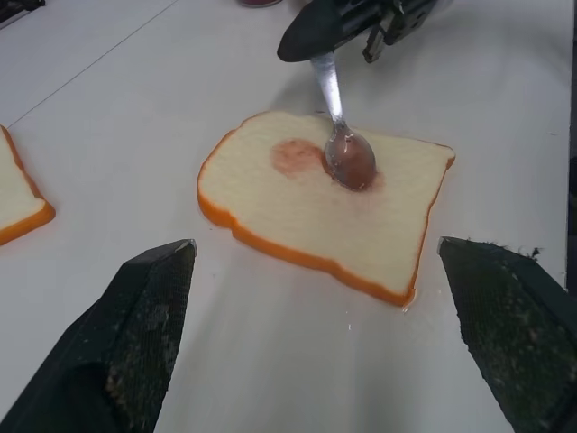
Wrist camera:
the depth at the spot at (255,318)? A rough figure will do.

171 millimeters

How long would a straight line from the pink jam located at (295,156) to the silver spoon located at (345,154) be? A rough figure will do.

36 millimeters

depth from camera for the spot at (394,271)
A rough figure will do.

172 millimeters

Give the 3D distance separating the spot at (196,335) and the spot at (255,318). A rough figure will do.

29 millimeters

